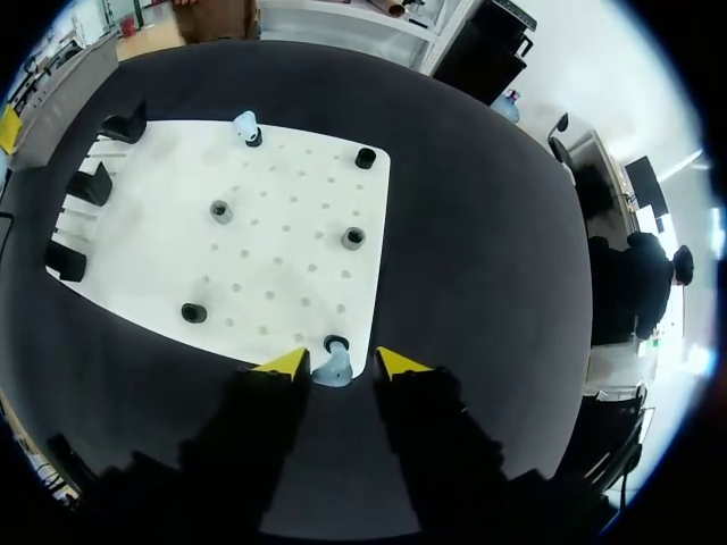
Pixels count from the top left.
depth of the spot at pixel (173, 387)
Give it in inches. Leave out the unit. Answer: 4.1
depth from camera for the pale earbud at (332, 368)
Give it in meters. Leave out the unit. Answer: 0.097
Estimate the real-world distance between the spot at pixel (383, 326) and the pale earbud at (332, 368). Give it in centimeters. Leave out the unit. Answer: 5.7
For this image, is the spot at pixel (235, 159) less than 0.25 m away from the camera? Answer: yes
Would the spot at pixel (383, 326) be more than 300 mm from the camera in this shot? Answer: no
